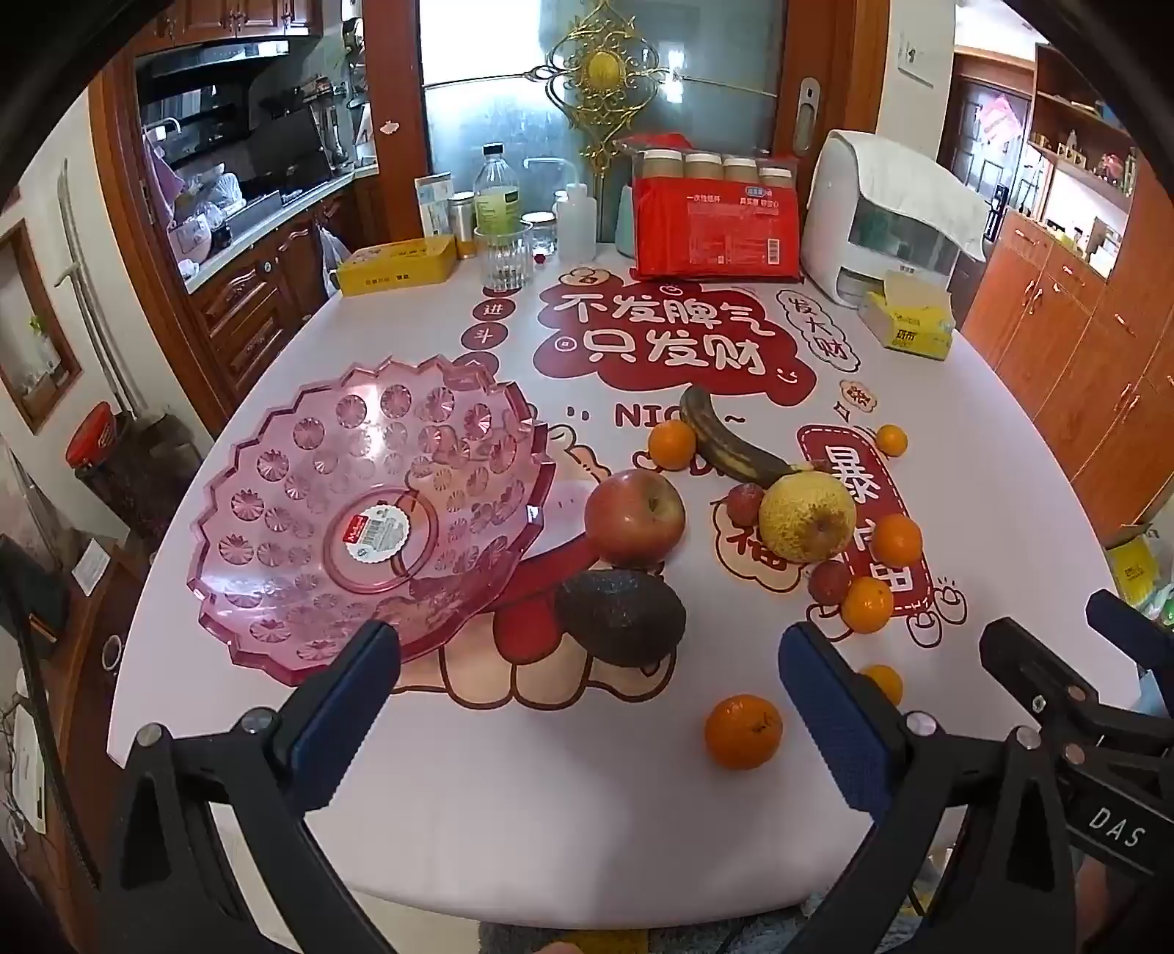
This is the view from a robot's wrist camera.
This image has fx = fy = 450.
**Depth estimate for the apple @ <633, 514>, please. Round it.**
11 in.

**how far away is the pink translucent plastic bowl @ <438, 442> from the apple @ <633, 514>
Round it.**
7 in.

**At what distance from the camera does the small orange @ <743, 726> appear? Round it.**
8 in.

